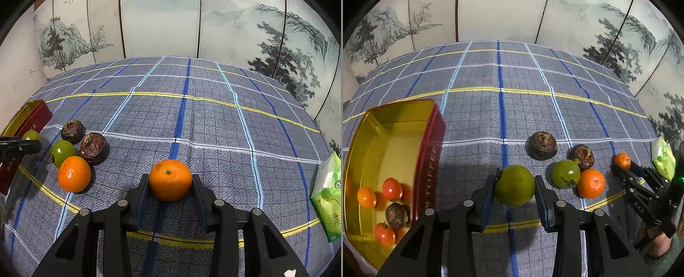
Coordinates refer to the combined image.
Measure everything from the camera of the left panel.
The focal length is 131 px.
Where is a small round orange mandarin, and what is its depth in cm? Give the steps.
Location: (170, 180)
Opposite edges: (149, 181), (192, 179)
Size in the image = sqrt((192 - 149)^2 + (181 - 179)^2) = 43 px
Physical size: about 3.6 cm
Depth = focal length * physical size / size in the image = 131 * 3.6 / 43 = 11.0 cm
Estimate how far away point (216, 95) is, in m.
0.236
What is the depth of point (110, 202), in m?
0.111
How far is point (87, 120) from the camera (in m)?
0.191
